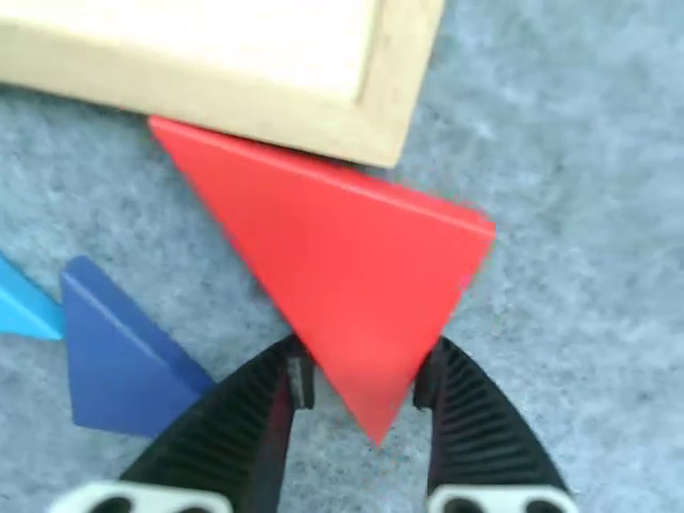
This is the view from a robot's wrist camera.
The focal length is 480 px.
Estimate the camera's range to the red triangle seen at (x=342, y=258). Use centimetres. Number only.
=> 9.7
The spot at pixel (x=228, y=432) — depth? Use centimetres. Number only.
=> 8.8
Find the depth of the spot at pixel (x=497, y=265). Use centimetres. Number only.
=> 10.5
